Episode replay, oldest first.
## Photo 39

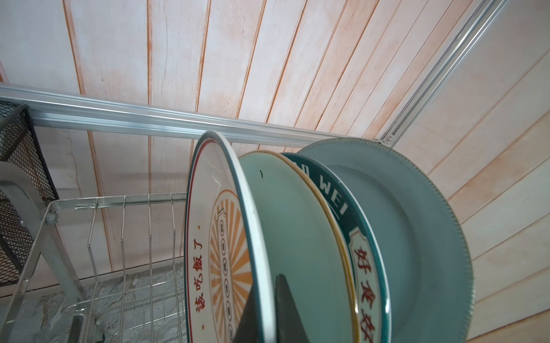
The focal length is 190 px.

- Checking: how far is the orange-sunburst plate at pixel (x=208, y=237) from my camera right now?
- approximately 194 millimetres
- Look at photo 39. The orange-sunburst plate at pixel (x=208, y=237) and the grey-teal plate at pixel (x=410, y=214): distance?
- approximately 182 millimetres
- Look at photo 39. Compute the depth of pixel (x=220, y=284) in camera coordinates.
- approximately 175 millimetres
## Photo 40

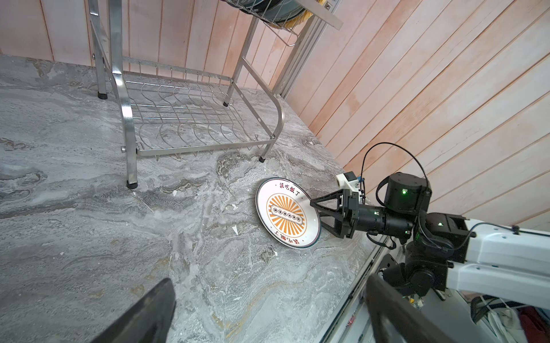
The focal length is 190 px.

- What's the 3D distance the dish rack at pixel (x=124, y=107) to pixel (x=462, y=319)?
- approximately 926 millimetres
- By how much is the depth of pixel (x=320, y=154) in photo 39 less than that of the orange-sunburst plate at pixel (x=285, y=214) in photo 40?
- 240 millimetres
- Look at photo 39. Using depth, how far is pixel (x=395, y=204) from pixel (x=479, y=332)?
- approximately 598 millimetres
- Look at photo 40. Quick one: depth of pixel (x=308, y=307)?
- approximately 356 millimetres
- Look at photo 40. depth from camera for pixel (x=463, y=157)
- approximately 587 millimetres
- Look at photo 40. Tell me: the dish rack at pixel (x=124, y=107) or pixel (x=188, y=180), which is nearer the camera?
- the dish rack at pixel (x=124, y=107)
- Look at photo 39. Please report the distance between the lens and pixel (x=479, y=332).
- approximately 464 millimetres
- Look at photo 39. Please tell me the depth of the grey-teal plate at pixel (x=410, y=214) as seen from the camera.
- approximately 155 millimetres
